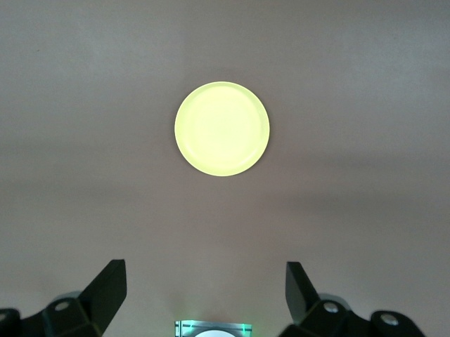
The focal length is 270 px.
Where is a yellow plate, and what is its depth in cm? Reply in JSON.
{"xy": [222, 119], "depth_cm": 53.5}
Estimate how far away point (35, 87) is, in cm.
52.9
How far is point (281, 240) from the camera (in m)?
0.605
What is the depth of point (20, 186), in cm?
58.5
